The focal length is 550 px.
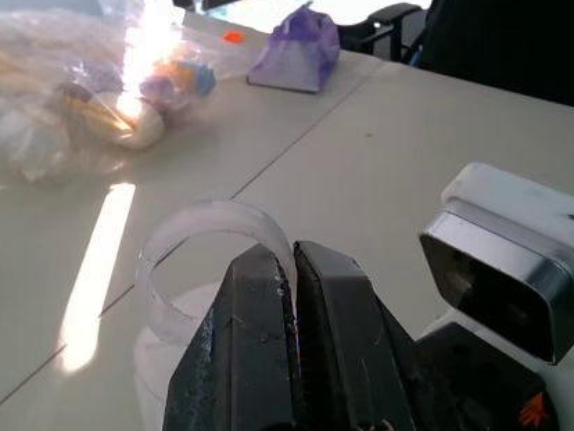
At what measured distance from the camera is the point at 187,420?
6.1 centimetres

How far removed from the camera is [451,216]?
0.525ft

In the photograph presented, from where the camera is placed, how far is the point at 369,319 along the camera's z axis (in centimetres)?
7.4

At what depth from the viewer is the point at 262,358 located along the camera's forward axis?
66 mm

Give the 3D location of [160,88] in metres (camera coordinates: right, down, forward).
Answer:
(-0.130, -0.130, 0.544)

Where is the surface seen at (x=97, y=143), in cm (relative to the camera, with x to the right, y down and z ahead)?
(-18.7, -7.1, 51.9)

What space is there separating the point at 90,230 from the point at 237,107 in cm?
25.5

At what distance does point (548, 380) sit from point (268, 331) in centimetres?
14.2

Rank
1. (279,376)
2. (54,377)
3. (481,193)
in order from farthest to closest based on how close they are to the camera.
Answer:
(54,377), (481,193), (279,376)

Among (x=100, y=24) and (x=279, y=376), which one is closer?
(x=279, y=376)

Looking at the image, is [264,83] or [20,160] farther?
[264,83]

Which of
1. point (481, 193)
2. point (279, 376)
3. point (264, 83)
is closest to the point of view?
point (279, 376)

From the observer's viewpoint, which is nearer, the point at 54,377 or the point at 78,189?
the point at 54,377

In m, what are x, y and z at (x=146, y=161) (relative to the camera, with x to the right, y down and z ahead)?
(-0.143, -0.054, 0.537)

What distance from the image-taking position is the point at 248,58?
0.68 m

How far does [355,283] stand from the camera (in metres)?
0.08

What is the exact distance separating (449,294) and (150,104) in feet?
1.41

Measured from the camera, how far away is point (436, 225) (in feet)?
0.53

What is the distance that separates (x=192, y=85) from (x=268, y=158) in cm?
11.5

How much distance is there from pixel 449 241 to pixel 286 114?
1.623 ft

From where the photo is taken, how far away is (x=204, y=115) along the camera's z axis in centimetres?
61.6

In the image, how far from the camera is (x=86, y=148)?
0.51 metres
